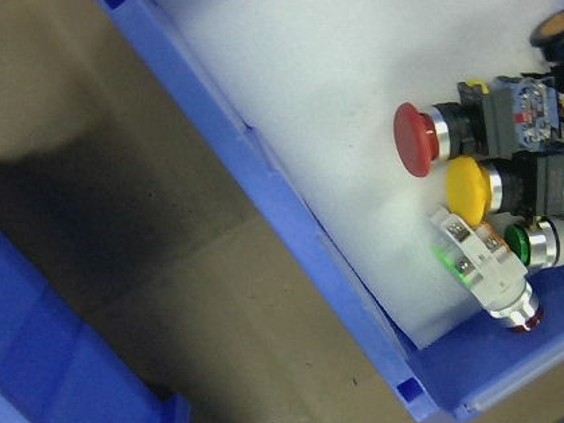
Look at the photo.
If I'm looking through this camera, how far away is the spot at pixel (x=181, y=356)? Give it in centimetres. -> Its depth is about 37.7 cm.
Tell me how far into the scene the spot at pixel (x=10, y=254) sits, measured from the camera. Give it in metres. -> It's roughly 0.337 m from the lens.
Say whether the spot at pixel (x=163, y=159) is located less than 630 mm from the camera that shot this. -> Yep
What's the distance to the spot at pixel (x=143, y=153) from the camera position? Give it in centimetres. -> The camera is 34.2 cm from the spot at pixel (x=143, y=153).
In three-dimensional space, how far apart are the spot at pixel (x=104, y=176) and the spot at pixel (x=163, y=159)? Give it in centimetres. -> Somewhere around 3.4 cm.
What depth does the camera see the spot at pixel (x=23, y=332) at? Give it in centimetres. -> I'd say 28.3 cm.
